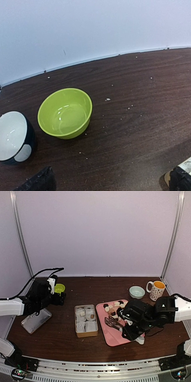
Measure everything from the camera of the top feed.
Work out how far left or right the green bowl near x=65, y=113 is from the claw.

left 4.2 inches

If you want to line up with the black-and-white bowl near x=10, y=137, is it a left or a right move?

left

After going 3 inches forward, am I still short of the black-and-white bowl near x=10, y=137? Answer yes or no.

yes

